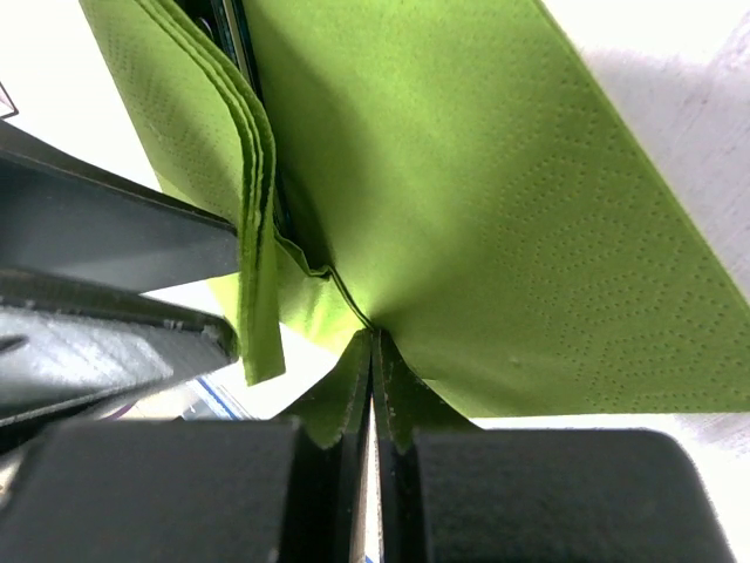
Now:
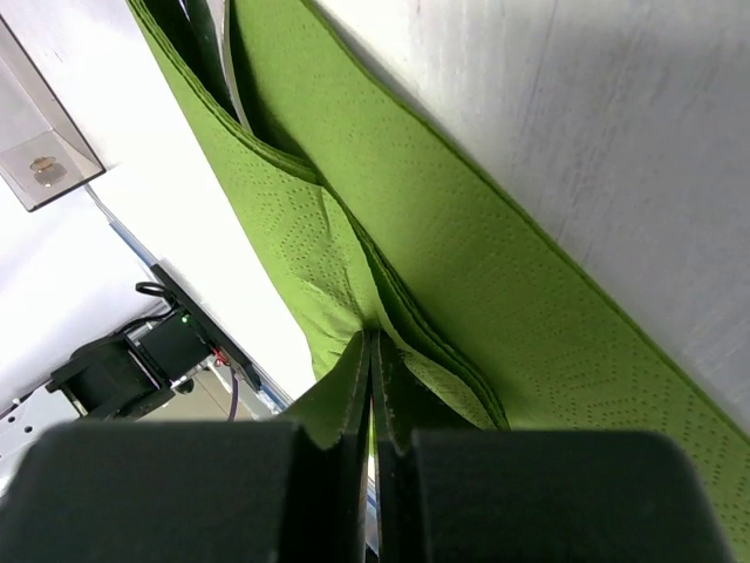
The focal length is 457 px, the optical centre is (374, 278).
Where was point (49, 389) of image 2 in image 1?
out of view
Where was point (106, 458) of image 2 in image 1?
on the gripper
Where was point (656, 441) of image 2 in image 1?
on the gripper
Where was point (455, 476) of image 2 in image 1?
on the gripper
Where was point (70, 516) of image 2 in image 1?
on the gripper
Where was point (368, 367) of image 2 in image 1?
on the gripper
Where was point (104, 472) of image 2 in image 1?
on the gripper
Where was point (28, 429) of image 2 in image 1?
out of view
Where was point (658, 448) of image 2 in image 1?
on the gripper
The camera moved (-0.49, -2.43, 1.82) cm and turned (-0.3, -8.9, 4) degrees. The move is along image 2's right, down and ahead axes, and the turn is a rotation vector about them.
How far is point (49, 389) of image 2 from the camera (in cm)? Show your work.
In image 1: out of view, so can't triangulate
Depth ≈ 42.1 cm
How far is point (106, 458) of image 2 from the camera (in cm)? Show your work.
In image 1: it moves with the camera, so can't triangulate
Depth ≈ 3.1 cm
